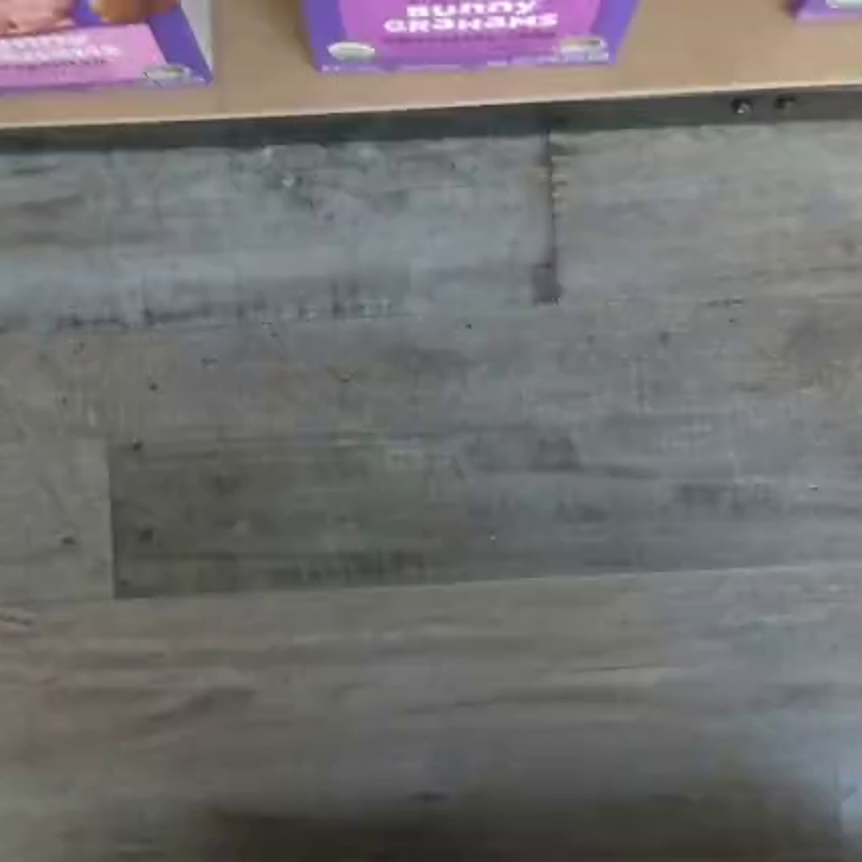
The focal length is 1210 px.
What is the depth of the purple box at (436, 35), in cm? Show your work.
Actual size ≈ 13.5 cm
Edge pixels: (311, 35), (625, 35)
Size in pixels = 625 - 311 = 314 px
Depth = focal length × actual size / size in pixels = 1210 × 13.5 / 314 = 52.0 cm
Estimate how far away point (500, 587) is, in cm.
62.7
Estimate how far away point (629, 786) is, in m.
0.62
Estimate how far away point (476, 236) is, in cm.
63.4
